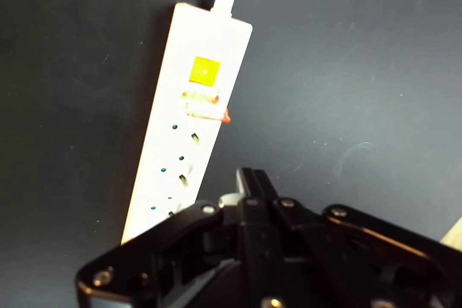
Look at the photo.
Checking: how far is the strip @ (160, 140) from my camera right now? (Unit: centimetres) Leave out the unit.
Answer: 24.9
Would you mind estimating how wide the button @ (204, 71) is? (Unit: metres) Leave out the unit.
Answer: 0.018
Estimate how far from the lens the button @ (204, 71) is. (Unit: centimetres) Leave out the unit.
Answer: 22.2
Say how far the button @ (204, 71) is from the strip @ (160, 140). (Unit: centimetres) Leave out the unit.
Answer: 6.5
